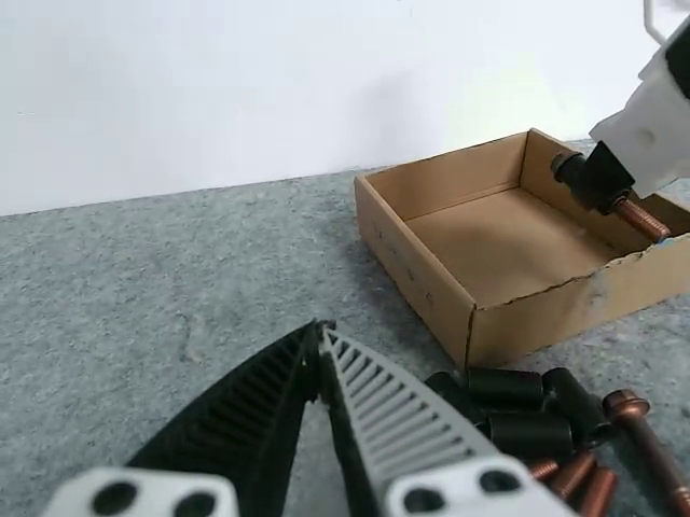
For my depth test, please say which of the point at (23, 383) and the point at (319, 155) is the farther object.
The point at (319, 155)
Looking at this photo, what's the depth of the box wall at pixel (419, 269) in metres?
Approx. 0.27 m
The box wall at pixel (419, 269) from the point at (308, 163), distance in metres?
Approx. 0.23 m
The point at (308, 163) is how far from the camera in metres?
Approx. 0.46 m
